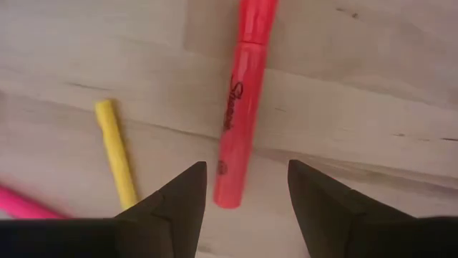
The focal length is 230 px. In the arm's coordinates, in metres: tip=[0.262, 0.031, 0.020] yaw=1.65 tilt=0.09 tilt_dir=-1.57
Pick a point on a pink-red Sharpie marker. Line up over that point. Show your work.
Pink-red Sharpie marker: pixel (242, 100)
Where the gripper would land: (249, 152)
Error right in the picture ~ -0.005 m
Error up in the picture ~ 0.028 m
Picture right, in the arm's axes = (cos(yaw), sin(yaw)) = (cos(1.65), sin(1.65)) = (-0.079, 0.997)
Picture up, in the arm's axes = (-sin(yaw), cos(yaw)) = (-0.997, -0.079)
Move = error right * picture right + error up * picture up = -0.005 * (-0.079, 0.997) + 0.028 * (-0.997, -0.079) = (-0.028, -0.007) m
Goal = tip + move = (0.262, 0.031) + (-0.028, -0.007) = (0.234, 0.024) m
Length of the move = sqrt((-0.028)**2 + (-0.007)**2) = 0.029 m
Already lined up (within 0.02 m)? 0.029 >= 0.02, so no
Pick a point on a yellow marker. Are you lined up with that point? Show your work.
Yellow marker: pixel (117, 153)
Where the gripper would land: (249, 152)
Error right in the picture ~ -0.081 m
Error up in the picture ~ -0.008 m
Picture right, in the arm's axes = (cos(yaw), sin(yaw)) = (cos(1.65), sin(1.65)) = (-0.079, 0.997)
Picture up, in the arm's axes = (-sin(yaw), cos(yaw)) = (-0.997, -0.079)
Move = error right * picture right + error up * picture up = -0.081 * (-0.079, 0.997) + (-0.008) * (-0.997, -0.079) = (0.014, -0.080) m
Goal = tip + move = (0.262, 0.031) + (0.014, -0.080) = (0.276, -0.049) m
Length of the move = sqrt(0.014**2 + (-0.080)**2) = 0.081 m
Lined up (within 0.02 m)? 0.081 >= 0.02, so no
